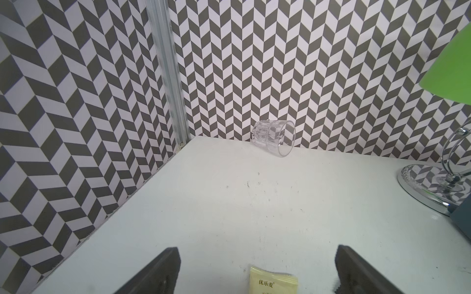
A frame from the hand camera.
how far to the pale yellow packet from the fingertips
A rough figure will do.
0.15 meters
